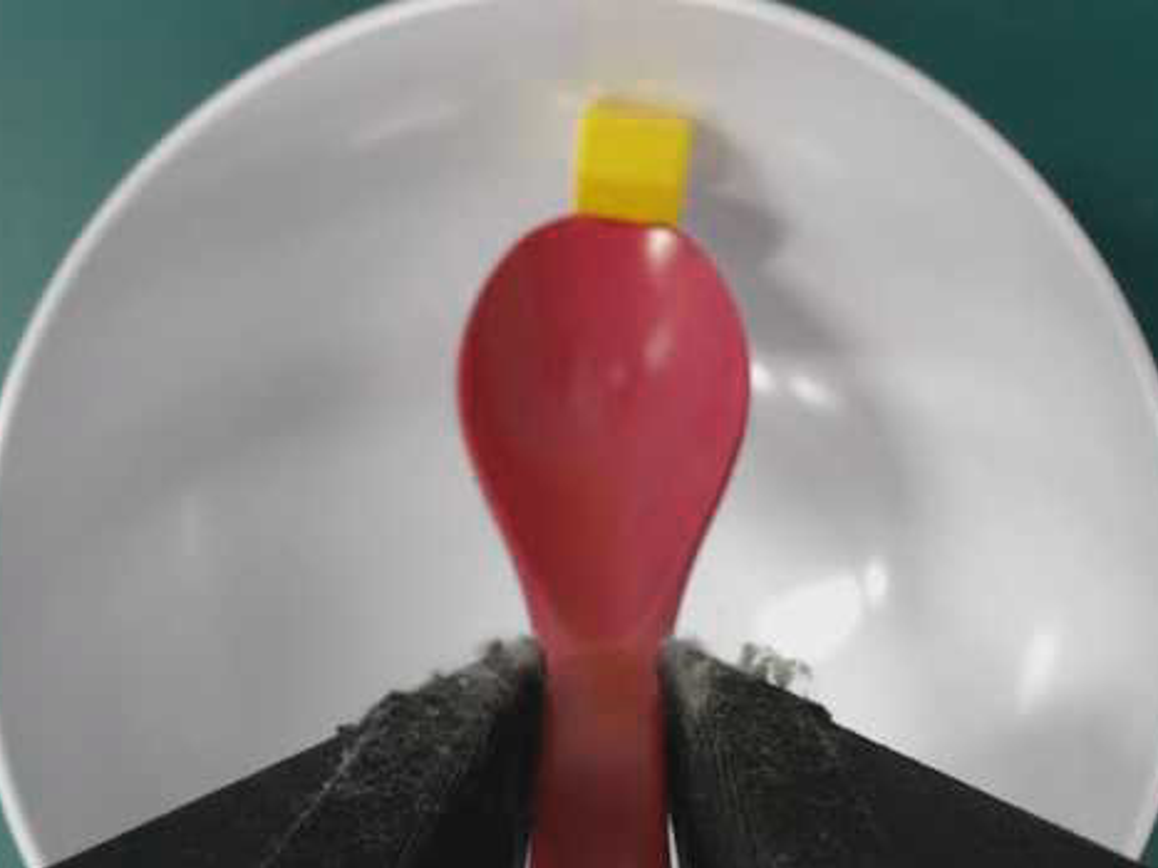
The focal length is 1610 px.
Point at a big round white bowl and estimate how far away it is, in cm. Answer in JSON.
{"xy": [194, 497], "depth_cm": 23.0}
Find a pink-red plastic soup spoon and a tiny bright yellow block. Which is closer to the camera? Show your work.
Pink-red plastic soup spoon: pixel (601, 571), depth ~ 17.8 cm
Tiny bright yellow block: pixel (633, 162), depth ~ 20.5 cm
Compare the depths: 17.8 < 20.5
Closer to the camera: pink-red plastic soup spoon
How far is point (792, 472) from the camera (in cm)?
24.8
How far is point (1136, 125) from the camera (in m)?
0.259
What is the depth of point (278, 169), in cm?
21.4
